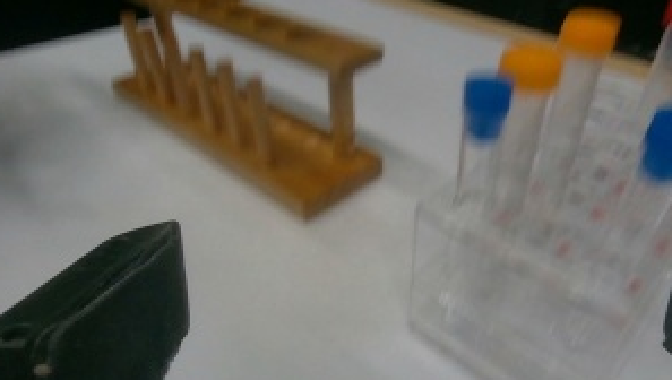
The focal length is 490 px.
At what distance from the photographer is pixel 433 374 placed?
203 mm

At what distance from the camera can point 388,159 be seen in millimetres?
338

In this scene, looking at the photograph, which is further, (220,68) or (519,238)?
(220,68)

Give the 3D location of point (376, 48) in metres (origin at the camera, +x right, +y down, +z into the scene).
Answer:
(0.023, -0.076, 0.270)

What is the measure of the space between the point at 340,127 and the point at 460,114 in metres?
0.133

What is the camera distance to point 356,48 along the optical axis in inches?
10.63

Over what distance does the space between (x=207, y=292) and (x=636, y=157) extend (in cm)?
20.9

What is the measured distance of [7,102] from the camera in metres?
0.431

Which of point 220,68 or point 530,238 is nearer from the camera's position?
point 530,238

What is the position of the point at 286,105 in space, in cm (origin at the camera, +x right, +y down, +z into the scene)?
(-3.9, -6.9, 40.9)

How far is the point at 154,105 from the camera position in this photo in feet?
1.248

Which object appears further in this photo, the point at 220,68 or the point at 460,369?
the point at 220,68

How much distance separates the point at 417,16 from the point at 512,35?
11.6 centimetres

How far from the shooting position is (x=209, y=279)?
10.03 inches

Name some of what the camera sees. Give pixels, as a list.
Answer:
- clear rack (539, 315)

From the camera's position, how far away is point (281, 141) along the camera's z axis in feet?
1.090

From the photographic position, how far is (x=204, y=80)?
32.0 centimetres

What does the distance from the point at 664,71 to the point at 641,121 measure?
26 millimetres
